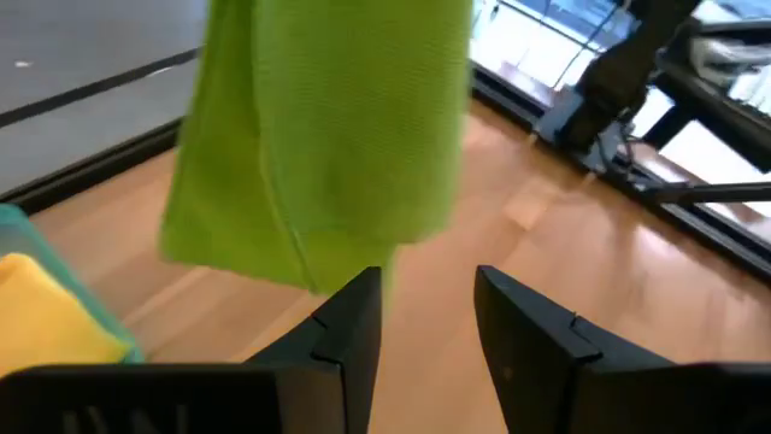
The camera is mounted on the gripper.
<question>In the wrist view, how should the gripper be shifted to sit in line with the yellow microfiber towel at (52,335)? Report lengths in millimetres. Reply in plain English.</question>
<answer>The move is 239 millimeters left and 107 millimeters down.</answer>
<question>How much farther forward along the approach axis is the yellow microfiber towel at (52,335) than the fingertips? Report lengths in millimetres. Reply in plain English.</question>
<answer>It's 122 millimeters.</answer>
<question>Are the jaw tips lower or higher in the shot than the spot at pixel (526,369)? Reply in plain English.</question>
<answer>In the shot, the jaw tips appear higher than the spot at pixel (526,369).</answer>
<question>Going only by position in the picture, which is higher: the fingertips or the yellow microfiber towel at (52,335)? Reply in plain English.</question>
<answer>The fingertips are higher in the picture.</answer>
